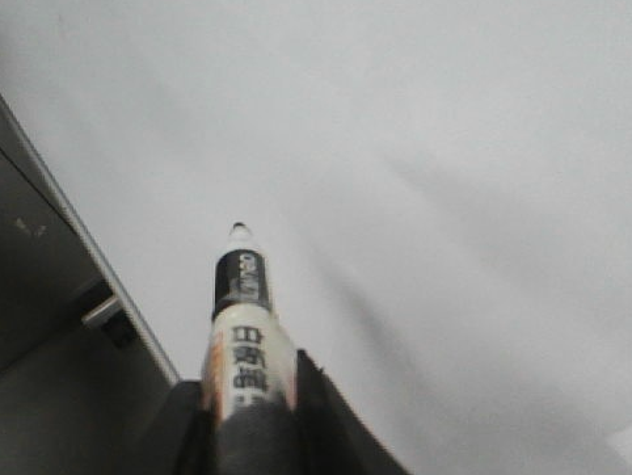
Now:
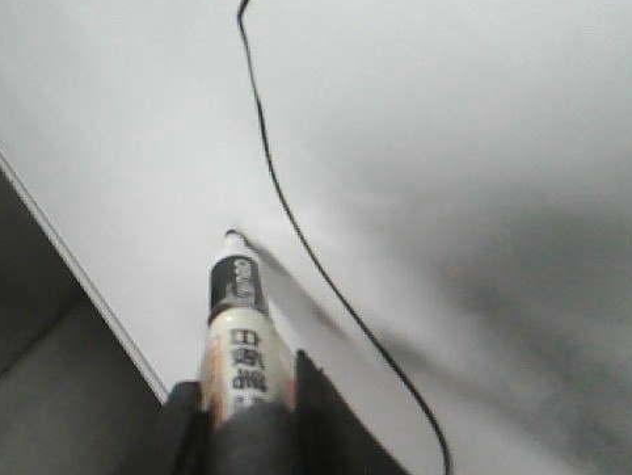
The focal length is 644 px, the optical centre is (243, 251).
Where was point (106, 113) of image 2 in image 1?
[195, 162]
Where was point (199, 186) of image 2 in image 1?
[260, 212]
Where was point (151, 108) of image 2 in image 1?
[235, 161]
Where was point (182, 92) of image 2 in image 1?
[263, 154]
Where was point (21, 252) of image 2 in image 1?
[13, 282]
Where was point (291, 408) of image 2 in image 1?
on the gripper
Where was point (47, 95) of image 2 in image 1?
[140, 145]
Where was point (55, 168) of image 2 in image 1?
[125, 198]
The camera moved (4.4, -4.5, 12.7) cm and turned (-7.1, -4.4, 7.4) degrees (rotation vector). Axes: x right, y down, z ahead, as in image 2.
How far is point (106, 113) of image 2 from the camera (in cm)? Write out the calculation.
Match in image 1: (195, 162)
Lens distortion: small
Without the rotation = (195, 162) rotated by (7.1, 4.4, -7.4) degrees = (227, 83)
Disparity in x = 227 − 106 = 121 px
Pixels from centre = 227 − 243 = -16 px
Depth = (focal length × move right − pixels from centre × move ahead) ÷ disparity = (644 × 4.4 − (-16) × 12.7) ÷ 121 = (2833.6 − (-203.2)) ÷ 121 = 3036.8 ÷ 121 = 25.1 cm
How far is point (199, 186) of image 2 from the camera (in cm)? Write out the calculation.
Match in image 1: (260, 212)
Lens distortion: small
Without the rotation = (260, 212) rotated by (7.1, 4.4, -7.4) degrees = (300, 126)
Disparity in x = 300 − 199 = 101 px
Pixels from centre = 300 − 243 = 57 px
Depth = (focal length × move right − pixels from centre × move ahead) ÷ disparity = (644 × 4.4 − 57 × 12.7) ÷ 101 = (2833.6 − 723.9) ÷ 101 = 2109.7 ÷ 101 = 20.9 cm
